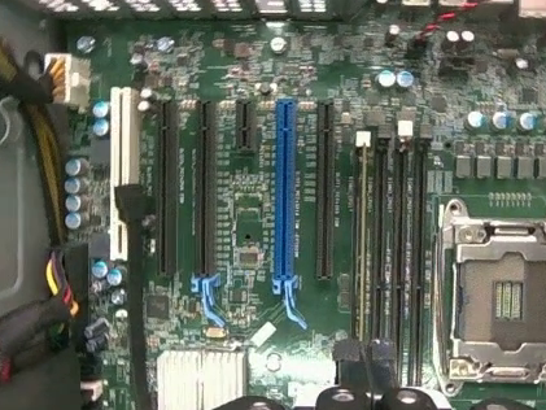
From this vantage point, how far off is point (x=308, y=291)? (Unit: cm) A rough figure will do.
27 centimeters
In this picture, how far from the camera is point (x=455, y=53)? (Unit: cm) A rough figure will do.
25 centimeters
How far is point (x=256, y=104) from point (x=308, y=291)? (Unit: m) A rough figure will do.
0.10 meters
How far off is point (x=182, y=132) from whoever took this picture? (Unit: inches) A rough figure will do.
11 inches
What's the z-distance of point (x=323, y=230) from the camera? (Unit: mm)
262 millimeters
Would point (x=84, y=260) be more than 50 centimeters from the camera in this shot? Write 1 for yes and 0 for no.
0
